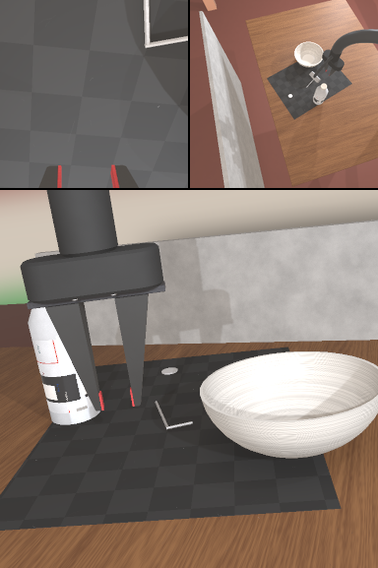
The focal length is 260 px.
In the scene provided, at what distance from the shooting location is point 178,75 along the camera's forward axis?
7.41 inches

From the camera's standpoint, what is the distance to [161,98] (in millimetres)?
198

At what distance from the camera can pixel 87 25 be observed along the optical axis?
162 mm

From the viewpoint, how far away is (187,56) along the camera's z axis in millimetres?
180
